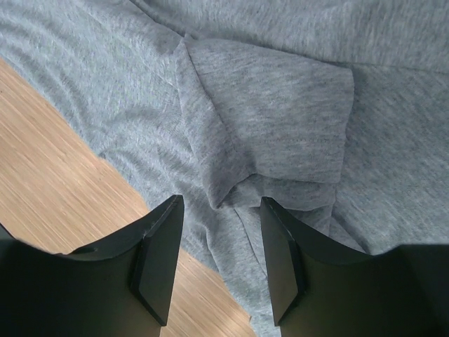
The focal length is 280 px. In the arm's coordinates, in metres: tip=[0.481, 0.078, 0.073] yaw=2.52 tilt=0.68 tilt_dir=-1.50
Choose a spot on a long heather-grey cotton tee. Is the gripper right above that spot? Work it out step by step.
Long heather-grey cotton tee: at (309, 104)
Going straight down, the gripper lands at: (232, 190)
Error right in the picture: about 0.036 m
Error up in the picture: about 0.051 m
Picture right, in the arm's axes = (cos(yaw), sin(yaw)) = (cos(2.52), sin(2.52)) = (-0.813, 0.582)
Picture up, in the arm's axes = (-sin(yaw), cos(yaw)) = (-0.582, -0.813)
Move = error right * picture right + error up * picture up = 0.036 * (-0.813, 0.582) + 0.051 * (-0.582, -0.813) = (-0.059, -0.021) m
New position = tip + move = (0.481, 0.078) + (-0.059, -0.021) = (0.422, 0.057) m
Distance to move = sqrt((-0.059)^2 + (-0.021)^2) = 0.063 m
Lined up (within 0.02 m)? 0.063 >= 0.02, so no
